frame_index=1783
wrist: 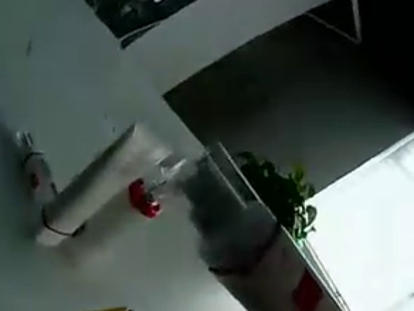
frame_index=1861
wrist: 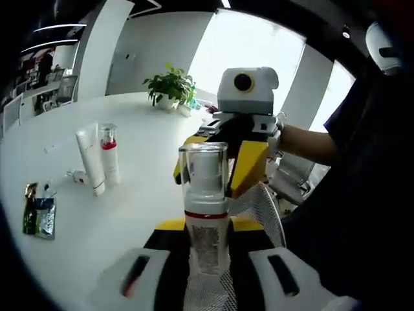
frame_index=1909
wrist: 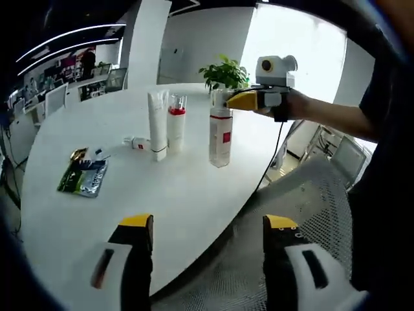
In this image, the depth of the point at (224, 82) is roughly 90 cm.
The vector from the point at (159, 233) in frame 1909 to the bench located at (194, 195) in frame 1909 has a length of 11 cm.
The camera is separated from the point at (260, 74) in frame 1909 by 22 cm.
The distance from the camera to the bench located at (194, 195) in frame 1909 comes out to 29 cm.
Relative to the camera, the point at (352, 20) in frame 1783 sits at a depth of 293 cm.
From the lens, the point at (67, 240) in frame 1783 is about 33 cm away.
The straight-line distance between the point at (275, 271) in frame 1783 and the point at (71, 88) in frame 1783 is 59 cm.
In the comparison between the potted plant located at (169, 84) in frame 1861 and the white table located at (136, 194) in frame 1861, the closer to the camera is the white table.
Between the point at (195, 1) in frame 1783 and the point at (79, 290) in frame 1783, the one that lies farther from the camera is the point at (195, 1) in frame 1783.
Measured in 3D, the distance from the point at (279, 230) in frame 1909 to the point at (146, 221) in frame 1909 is 10 cm.
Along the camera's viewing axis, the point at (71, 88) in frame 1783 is 56 cm out.
